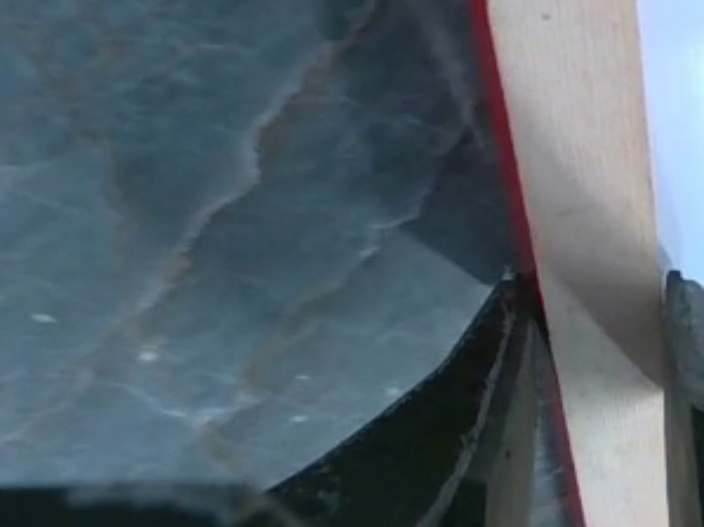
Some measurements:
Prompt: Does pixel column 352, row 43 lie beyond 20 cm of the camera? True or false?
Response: false

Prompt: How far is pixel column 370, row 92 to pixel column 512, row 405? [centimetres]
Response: It comes to 4.9 cm.

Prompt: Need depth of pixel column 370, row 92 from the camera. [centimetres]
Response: 12.9 cm, roughly.

